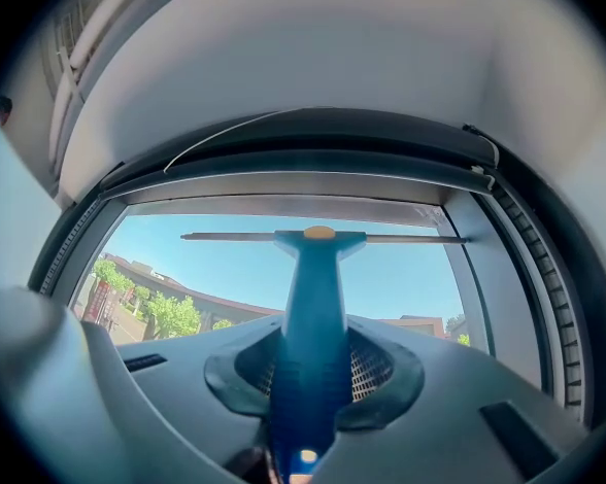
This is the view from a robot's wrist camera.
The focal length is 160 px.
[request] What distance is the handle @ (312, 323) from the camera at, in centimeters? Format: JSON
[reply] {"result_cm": 7.8}
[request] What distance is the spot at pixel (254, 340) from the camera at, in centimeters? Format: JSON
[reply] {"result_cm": 6.9}
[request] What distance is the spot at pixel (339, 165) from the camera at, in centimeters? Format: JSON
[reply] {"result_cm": 12.1}
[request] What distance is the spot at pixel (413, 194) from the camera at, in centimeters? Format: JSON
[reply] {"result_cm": 17.8}
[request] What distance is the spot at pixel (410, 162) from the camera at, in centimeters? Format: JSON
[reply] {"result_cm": 11.0}
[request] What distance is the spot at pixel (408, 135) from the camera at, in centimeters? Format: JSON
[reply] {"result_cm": 11.2}
